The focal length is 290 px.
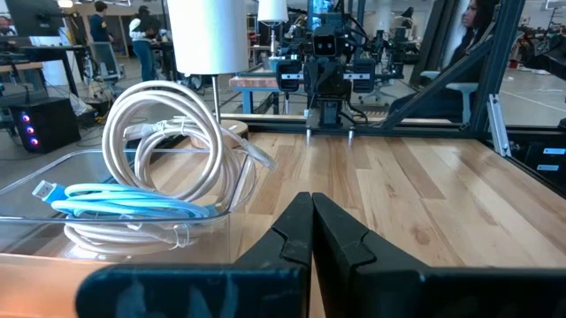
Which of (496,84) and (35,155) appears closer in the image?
(496,84)

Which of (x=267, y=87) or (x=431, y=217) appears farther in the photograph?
(x=267, y=87)

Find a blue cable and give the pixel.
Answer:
(123, 202)

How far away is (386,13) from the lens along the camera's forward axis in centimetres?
326.8

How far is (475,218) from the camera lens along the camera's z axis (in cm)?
40.5

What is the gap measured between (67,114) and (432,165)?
3950 millimetres

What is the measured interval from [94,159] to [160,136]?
11.9 cm

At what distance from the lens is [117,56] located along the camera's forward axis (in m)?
4.584

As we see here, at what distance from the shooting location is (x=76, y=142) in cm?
335.7

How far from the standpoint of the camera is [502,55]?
63.5 centimetres

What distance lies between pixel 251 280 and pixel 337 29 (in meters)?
0.584

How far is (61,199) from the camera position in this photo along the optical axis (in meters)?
0.255

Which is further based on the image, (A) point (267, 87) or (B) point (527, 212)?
(A) point (267, 87)

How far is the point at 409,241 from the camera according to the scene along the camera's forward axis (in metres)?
0.362

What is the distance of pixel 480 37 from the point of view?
66.5cm

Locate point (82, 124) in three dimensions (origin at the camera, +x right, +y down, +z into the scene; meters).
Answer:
(-2.661, -0.499, 3.728)

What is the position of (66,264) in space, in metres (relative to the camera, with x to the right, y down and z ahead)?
(-0.188, 0.088, 0.244)

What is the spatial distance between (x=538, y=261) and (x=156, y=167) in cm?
61.4
